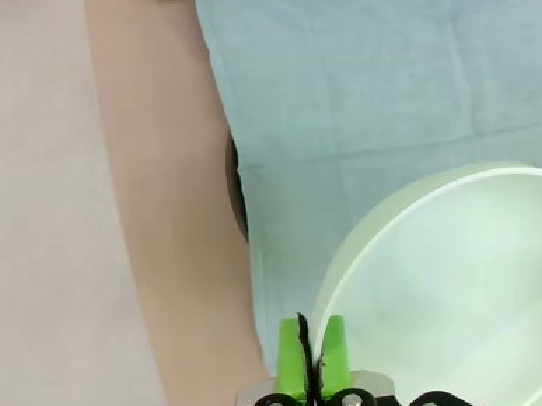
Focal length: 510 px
The actual distance between the pale green bowl at 479,287 and the spot at 387,163 is close to 24 cm.
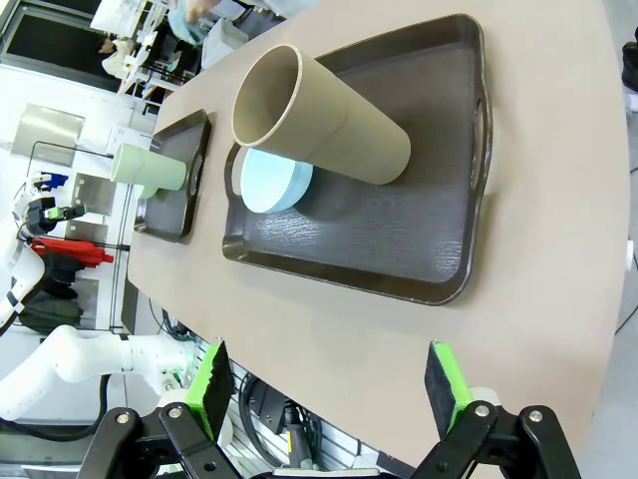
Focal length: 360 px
The actual distance between the tan cup at 319,114 and the spot at 426,287 is close to 17 cm.
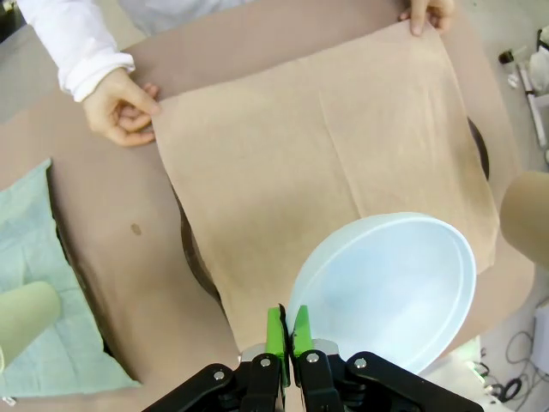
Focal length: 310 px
The actual distance between the spot at 53,184 and the mat at 317,163 is close to 37 cm.
